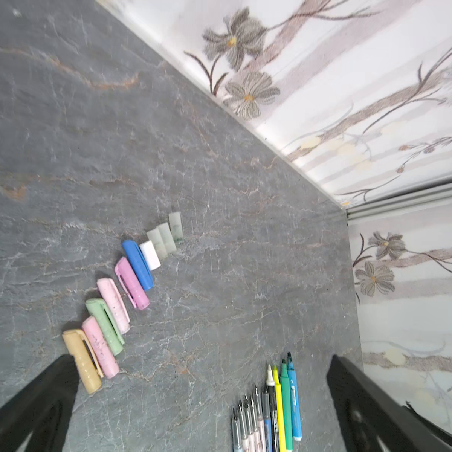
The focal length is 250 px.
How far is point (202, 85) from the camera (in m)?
0.472
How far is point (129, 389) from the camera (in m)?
0.264
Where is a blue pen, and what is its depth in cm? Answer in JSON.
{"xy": [290, 364], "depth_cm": 43.9}
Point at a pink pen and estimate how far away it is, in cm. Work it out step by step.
Location: (107, 286)
Edge pixels: (102, 278), (127, 331)
Size in the image = √((127 − 102)² + (331 − 278)²) = 59 px
Actual size ≈ 5.8 cm
Distance = focal length × actual size / size in the image = 250 × 5.8 / 59 = 24.6 cm
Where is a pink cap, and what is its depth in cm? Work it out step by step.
Location: (89, 327)
Edge pixels: (86, 319), (114, 376)
Size in the image = √((114 − 86)² + (376 − 319)²) = 64 px
Actual size ≈ 5.9 cm
Distance = focal length × actual size / size in the image = 250 × 5.9 / 64 = 23.0 cm
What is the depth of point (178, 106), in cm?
39.9
